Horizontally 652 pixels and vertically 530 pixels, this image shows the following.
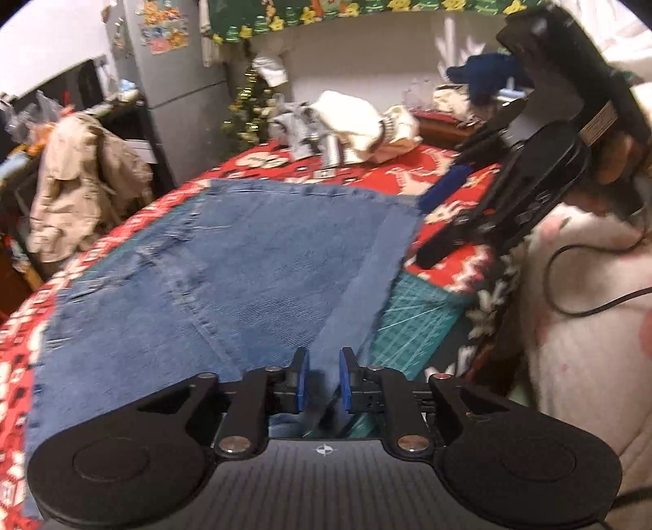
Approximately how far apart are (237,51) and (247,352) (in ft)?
5.380

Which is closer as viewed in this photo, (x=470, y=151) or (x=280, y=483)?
(x=280, y=483)

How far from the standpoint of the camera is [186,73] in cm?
121.7

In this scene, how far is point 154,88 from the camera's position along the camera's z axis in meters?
1.134

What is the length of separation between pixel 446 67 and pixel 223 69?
128.5 cm

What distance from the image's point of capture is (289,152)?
55.9 centimetres

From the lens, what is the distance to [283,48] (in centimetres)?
109.2

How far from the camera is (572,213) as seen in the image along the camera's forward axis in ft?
0.812

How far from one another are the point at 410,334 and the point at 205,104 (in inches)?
68.92

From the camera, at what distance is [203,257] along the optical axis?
31.9 cm

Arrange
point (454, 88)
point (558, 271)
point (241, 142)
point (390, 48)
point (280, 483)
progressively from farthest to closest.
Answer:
point (241, 142) → point (390, 48) → point (454, 88) → point (558, 271) → point (280, 483)

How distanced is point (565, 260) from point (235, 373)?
1.016ft

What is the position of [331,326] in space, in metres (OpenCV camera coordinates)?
(0.005, 0.031, 0.231)

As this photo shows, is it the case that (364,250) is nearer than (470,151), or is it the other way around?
(470,151)

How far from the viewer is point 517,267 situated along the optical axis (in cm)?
27.2

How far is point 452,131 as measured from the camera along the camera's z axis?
61.6 centimetres

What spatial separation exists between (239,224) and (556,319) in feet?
1.178

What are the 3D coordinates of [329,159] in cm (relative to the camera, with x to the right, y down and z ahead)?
(0.7, -20.5, 46.3)

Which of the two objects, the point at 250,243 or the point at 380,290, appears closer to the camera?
the point at 380,290

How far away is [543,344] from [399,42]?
1101 mm

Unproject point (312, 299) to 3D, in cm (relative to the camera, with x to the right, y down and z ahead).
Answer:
(-1.1, 1.1, 25.4)

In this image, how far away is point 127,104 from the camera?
1104 mm

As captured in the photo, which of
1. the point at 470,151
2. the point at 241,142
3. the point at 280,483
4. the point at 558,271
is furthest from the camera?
the point at 241,142
